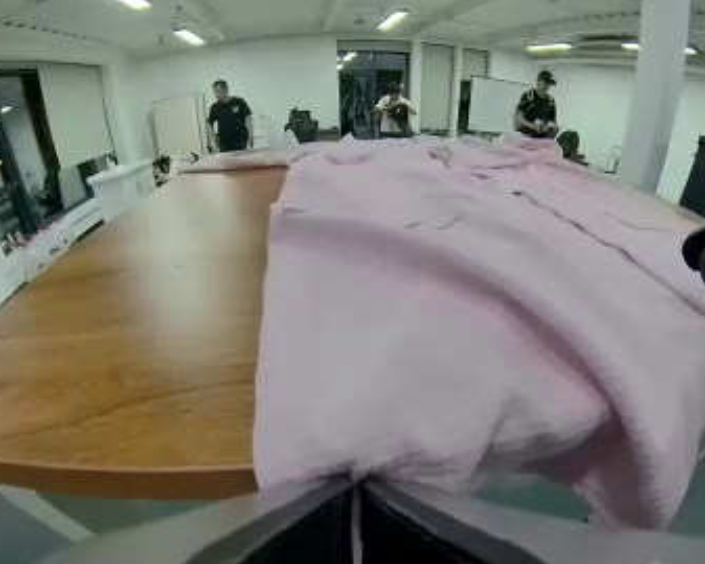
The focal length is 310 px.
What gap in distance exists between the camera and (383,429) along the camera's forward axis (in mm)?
101

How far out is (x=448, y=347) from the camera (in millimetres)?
124

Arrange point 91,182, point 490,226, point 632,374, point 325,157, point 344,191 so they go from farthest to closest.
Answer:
point 91,182, point 325,157, point 344,191, point 490,226, point 632,374

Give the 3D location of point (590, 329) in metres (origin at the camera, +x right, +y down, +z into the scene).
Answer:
(0.114, 0.020, 0.129)

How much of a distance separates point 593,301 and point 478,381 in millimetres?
98

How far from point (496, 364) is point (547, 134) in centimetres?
462.4

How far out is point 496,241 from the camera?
207 mm

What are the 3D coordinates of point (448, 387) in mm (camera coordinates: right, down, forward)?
(36, 39, 112)

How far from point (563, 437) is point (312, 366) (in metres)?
0.105

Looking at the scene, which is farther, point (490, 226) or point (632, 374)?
point (490, 226)

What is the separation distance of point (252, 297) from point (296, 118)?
414.9cm

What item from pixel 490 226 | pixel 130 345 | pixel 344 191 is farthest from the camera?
pixel 344 191

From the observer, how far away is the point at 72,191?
376.4cm

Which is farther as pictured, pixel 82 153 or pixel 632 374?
pixel 82 153

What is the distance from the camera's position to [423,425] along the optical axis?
4.05 inches

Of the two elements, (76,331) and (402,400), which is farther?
(76,331)

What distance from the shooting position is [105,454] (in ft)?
0.289

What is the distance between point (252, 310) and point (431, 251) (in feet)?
0.341

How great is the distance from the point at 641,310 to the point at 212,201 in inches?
17.70

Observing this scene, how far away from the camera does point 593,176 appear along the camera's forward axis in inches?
18.87

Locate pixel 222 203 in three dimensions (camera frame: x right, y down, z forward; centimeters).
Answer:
(-16.0, -10.0, 37.7)

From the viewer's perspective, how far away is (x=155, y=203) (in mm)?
427

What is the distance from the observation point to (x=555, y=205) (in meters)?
0.328
